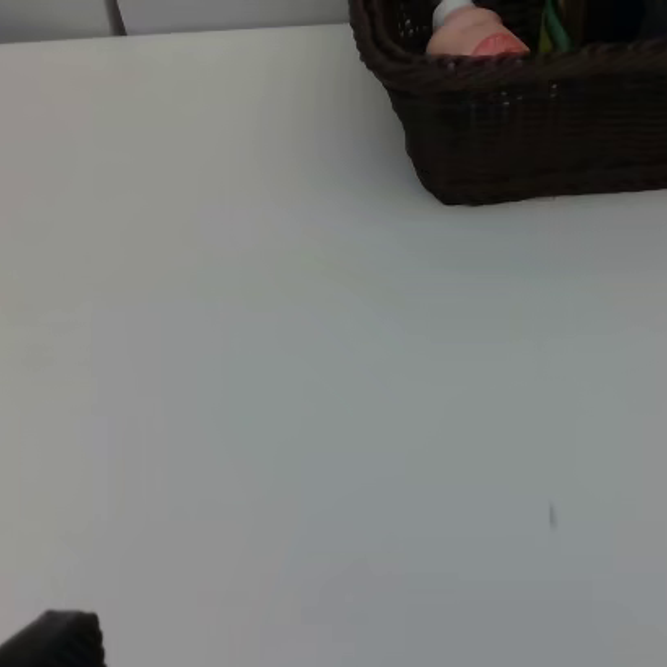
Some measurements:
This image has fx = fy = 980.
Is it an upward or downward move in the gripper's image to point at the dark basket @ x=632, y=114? Up
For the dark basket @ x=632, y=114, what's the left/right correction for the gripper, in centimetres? Right: 10.0 centimeters
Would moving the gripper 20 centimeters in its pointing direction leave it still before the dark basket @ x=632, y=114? Yes
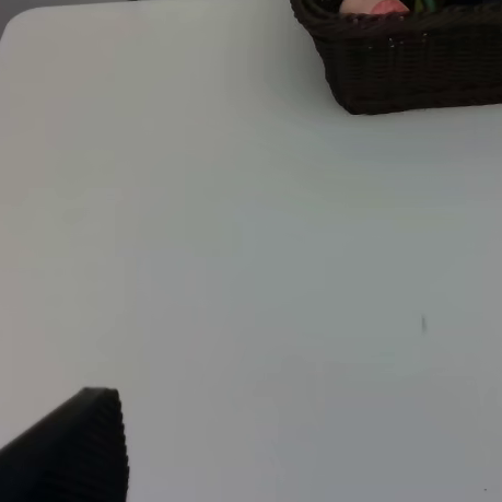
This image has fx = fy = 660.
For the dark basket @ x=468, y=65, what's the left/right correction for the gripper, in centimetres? Right: 9.6 centimeters
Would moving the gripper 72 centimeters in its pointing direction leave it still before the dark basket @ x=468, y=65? No
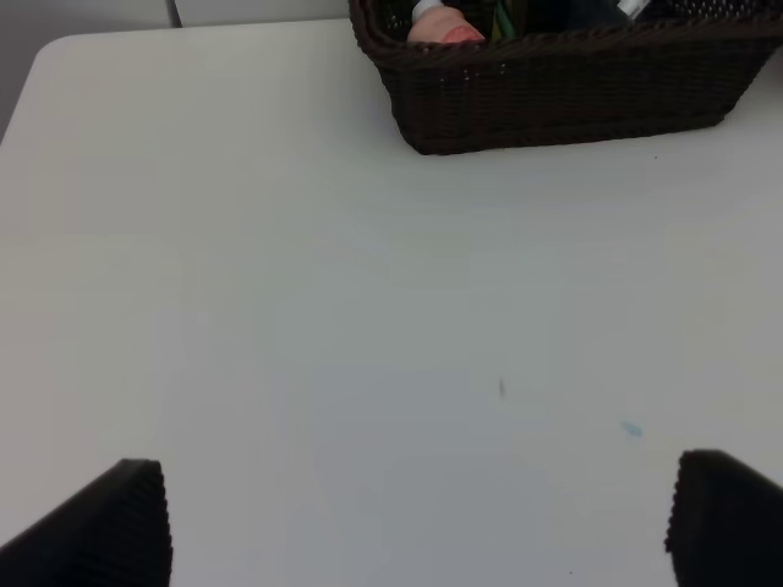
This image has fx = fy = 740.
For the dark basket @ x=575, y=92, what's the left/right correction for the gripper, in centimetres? Right: 11.0 centimeters
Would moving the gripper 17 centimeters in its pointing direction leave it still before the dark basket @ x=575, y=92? Yes
